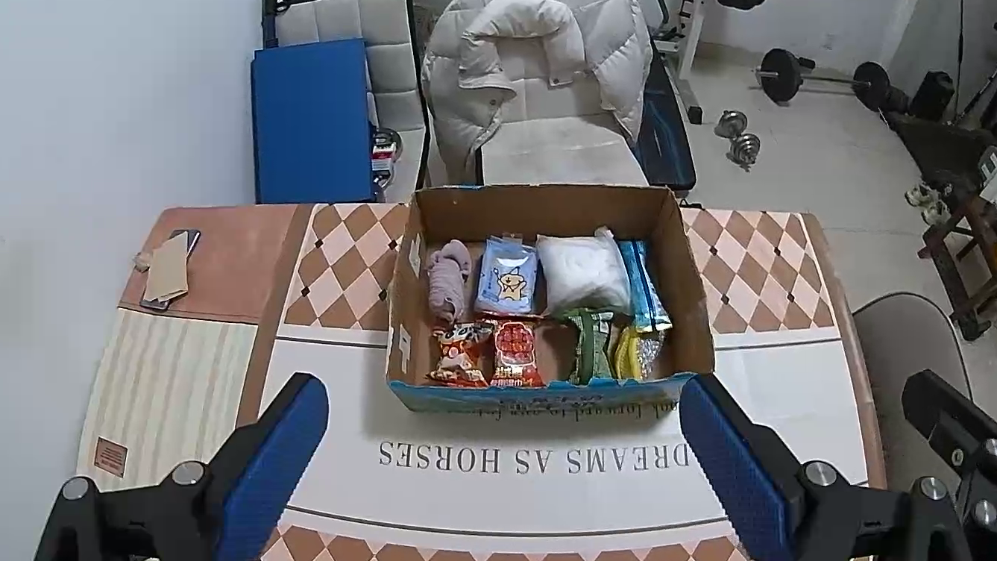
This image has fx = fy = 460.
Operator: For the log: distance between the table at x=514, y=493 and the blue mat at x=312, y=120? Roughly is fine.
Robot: Looks like 91 centimeters.
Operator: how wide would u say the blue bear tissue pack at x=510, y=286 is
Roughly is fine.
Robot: Probably around 7 centimeters.
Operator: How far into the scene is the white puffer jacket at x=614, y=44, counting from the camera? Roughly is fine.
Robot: It's about 102 centimeters away.
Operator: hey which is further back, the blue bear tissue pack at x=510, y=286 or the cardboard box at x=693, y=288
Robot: The blue bear tissue pack is farther.
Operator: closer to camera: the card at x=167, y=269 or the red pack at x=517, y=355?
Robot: The red pack, I think.
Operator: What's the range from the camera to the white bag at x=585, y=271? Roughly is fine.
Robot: Depth: 52 centimeters.
